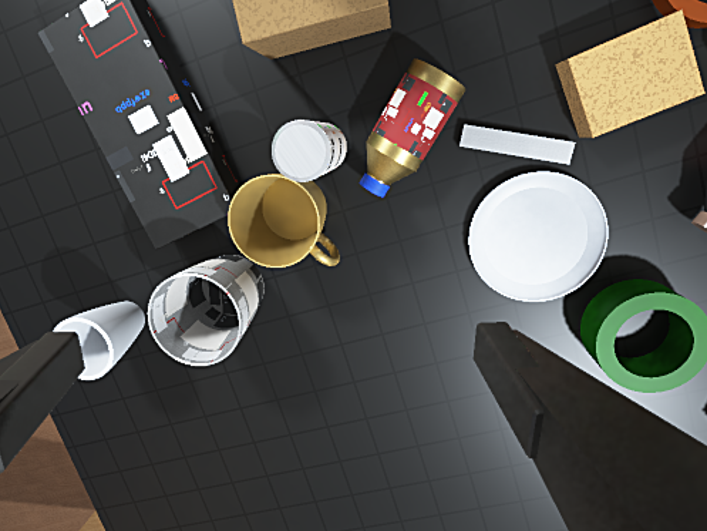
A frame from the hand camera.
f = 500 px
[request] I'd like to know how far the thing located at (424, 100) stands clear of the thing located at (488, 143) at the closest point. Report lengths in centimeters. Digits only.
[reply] 2.2
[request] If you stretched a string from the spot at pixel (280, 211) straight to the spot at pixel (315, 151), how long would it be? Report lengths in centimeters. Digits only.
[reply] 16.1
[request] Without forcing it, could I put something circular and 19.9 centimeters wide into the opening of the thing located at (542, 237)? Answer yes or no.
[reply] no
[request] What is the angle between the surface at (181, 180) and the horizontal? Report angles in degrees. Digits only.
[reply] 0
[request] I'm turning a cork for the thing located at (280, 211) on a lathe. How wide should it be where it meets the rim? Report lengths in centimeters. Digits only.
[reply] 8.9
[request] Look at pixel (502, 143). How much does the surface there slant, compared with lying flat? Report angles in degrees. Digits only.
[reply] 0
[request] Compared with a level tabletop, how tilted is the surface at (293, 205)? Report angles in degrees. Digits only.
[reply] 0
